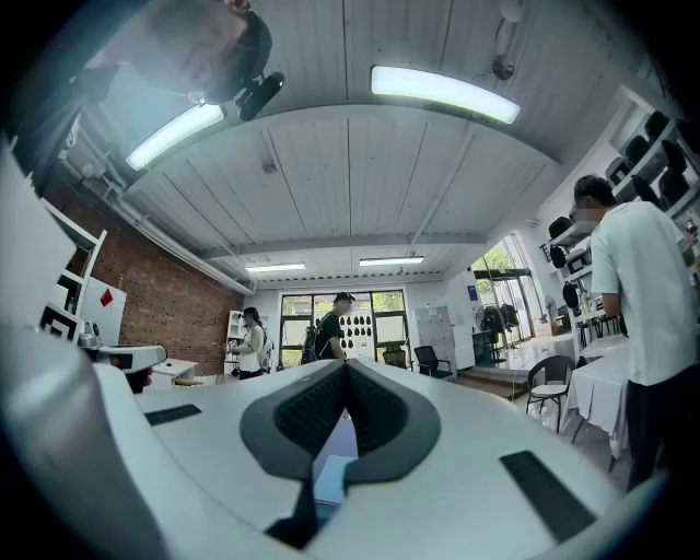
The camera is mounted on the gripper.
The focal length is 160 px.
Along the camera's viewing axis, the surface at [273, 149] is 134 centimeters out.
From where the picture was taken, the surface at [457, 263] is about 381 centimeters away.
The surface at [388, 178] sits 176 centimeters from the camera.
The surface at [457, 328] lies at roughly 365 centimeters from the camera.
